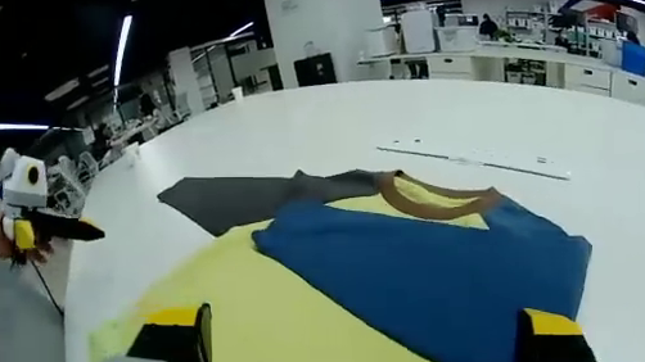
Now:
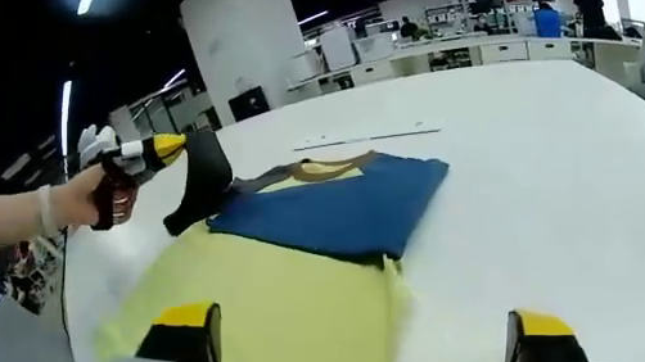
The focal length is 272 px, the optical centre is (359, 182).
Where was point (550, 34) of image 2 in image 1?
[634, 69]
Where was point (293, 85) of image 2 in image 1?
[365, 59]
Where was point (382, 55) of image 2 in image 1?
[462, 49]
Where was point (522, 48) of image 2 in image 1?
[606, 77]
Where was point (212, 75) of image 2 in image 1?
[281, 33]
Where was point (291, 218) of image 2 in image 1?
[385, 278]
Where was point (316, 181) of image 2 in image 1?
[417, 217]
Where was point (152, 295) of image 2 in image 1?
hidden
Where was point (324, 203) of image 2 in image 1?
[435, 265]
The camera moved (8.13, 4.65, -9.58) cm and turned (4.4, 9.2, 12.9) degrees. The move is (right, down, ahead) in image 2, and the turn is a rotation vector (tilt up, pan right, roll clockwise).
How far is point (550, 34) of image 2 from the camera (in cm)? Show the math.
In image 1: (634, 69)
Lens distortion: too large to triangulate
Depth ≈ 158.5 cm
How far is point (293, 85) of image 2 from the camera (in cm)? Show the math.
In image 1: (365, 59)
Lens distortion: too large to triangulate
Depth ≈ 256.1 cm
